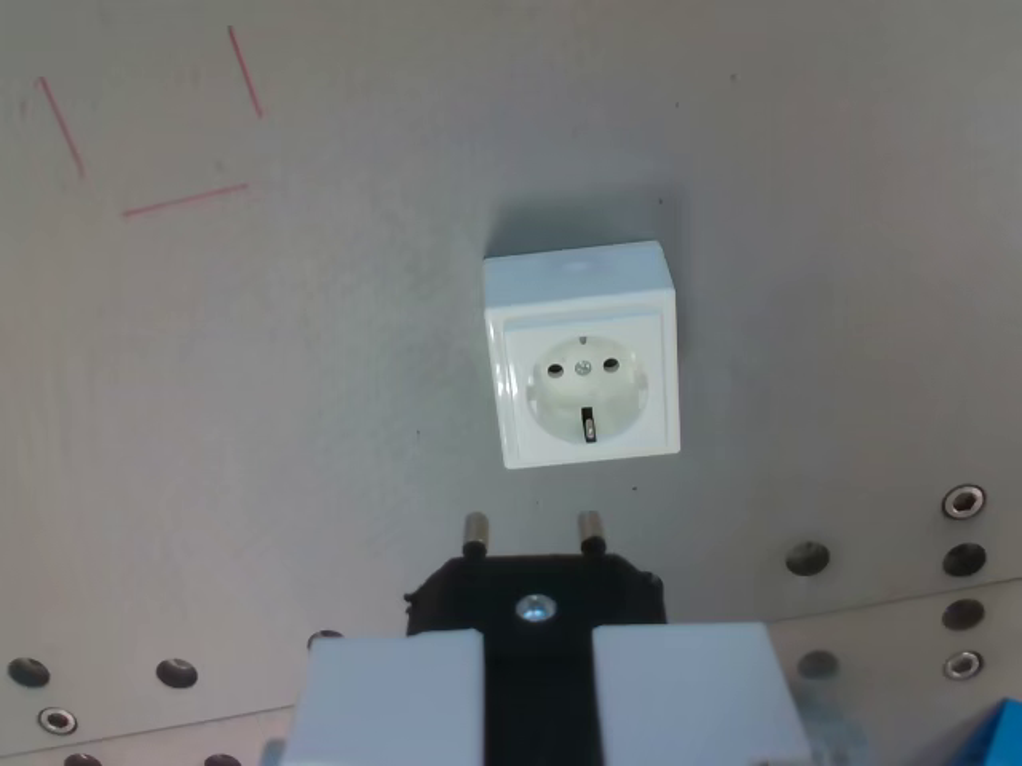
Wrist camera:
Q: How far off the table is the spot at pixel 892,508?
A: 0.0 cm
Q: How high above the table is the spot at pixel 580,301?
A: 4.5 cm
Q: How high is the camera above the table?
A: 32.9 cm
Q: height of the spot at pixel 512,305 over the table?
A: 4.4 cm
